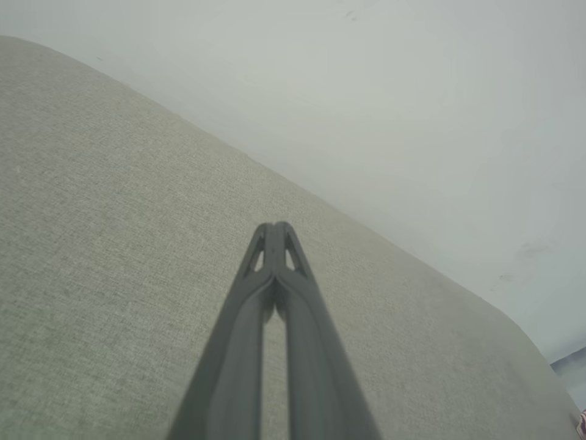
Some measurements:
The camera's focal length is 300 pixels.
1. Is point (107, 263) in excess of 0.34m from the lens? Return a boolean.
false
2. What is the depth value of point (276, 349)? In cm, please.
22.2cm
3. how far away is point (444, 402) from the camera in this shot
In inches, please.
11.5in
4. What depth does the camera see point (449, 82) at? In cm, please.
56.5cm
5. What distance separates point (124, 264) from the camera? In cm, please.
20.6cm
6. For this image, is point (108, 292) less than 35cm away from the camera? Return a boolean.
true
